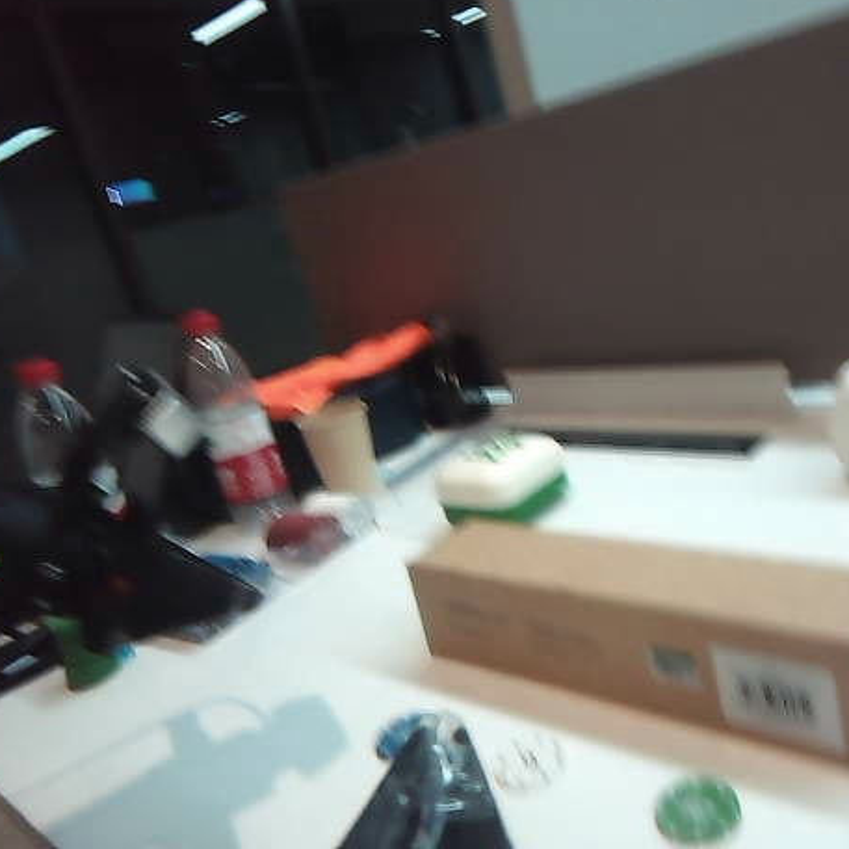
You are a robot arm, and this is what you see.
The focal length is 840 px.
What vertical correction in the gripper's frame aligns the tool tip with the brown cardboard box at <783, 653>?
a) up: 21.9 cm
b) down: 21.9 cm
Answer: b
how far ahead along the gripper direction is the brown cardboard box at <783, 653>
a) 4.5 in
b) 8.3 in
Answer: b
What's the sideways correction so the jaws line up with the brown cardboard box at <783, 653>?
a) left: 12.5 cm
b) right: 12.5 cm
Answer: b
